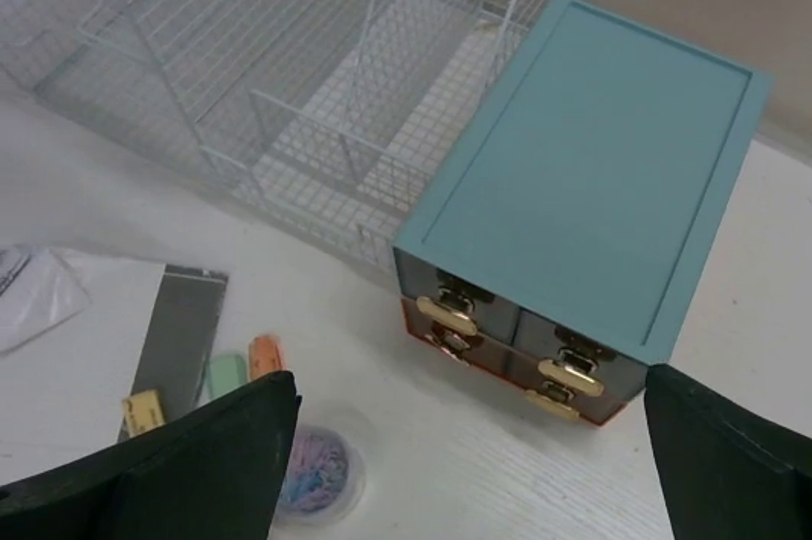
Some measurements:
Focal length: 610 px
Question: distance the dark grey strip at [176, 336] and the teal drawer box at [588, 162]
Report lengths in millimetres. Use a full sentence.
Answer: The estimated distance from the teal drawer box at [588, 162] to the dark grey strip at [176, 336] is 332 mm.

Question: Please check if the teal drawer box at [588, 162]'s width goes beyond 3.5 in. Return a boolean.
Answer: true

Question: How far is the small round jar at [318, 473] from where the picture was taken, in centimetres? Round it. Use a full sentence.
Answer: Relative to the camera, the small round jar at [318, 473] sits at a depth of 38 cm.

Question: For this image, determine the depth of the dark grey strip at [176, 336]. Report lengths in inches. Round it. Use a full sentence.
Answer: Relative to the camera, the dark grey strip at [176, 336] sits at a depth of 18 in.

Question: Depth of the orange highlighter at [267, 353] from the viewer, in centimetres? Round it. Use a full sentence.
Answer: The z-distance from the camera to the orange highlighter at [267, 353] is 45 cm.

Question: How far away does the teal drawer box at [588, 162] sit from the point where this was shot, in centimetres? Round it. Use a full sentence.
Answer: The depth of the teal drawer box at [588, 162] is 37 cm.

